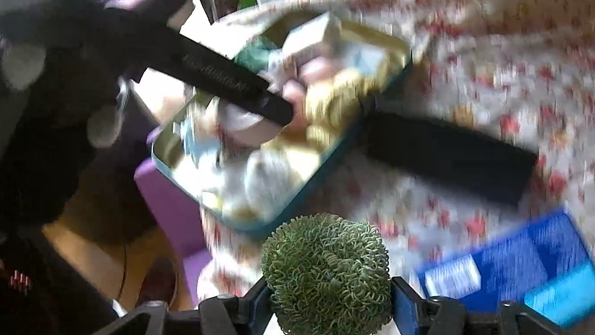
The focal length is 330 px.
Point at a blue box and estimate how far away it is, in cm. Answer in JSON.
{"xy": [541, 266], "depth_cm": 22.2}
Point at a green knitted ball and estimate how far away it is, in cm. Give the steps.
Position in the image: (324, 266)
Edges: (269, 287), (388, 279)
Apparent span = sqrt((388 - 269)^2 + (287 - 279)^2) = 119 px
Actual span ≈ 4.4 cm
Distance = focal length * actual span / apparent span = 330 * 4.4 / 119 = 12.2 cm
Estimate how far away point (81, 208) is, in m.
0.580
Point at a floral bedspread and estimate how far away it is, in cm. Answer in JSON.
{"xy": [544, 39], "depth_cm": 35.2}
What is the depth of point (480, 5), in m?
0.363
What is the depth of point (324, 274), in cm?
11.6
